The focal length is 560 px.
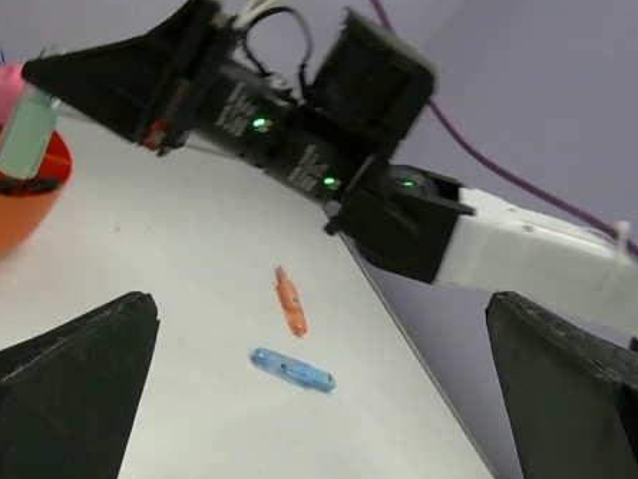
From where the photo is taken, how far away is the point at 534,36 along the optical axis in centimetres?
87.7

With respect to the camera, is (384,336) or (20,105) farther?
(384,336)

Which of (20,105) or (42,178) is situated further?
(42,178)

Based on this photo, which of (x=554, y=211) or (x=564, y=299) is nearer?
(x=564, y=299)

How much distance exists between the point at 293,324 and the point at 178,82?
1.473 feet

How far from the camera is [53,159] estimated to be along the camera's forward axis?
507 mm

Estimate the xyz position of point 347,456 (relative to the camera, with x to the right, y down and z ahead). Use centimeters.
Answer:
(3.3, 24.7, 63.4)

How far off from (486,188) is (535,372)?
0.833 meters

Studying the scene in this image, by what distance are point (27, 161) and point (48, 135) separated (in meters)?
0.020

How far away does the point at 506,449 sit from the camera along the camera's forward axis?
33.38 inches

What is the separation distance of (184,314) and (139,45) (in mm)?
349

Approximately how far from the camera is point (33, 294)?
20.23 inches

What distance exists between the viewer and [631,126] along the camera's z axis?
774 millimetres

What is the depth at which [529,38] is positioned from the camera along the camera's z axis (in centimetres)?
88.2

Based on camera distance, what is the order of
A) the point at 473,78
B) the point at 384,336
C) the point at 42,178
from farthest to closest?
the point at 473,78, the point at 384,336, the point at 42,178

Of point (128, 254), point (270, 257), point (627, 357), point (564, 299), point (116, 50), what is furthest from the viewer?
point (270, 257)

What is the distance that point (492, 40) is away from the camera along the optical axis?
922 mm

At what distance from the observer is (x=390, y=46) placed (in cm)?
31.6

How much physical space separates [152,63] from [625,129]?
69.6 centimetres

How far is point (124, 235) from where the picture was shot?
0.643 meters

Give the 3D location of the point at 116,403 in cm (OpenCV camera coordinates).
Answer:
(-4.5, 3.7, 12.7)

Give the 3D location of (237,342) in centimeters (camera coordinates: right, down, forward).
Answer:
(-9.3, 11.7, 64.4)

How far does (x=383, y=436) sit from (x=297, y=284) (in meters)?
0.242
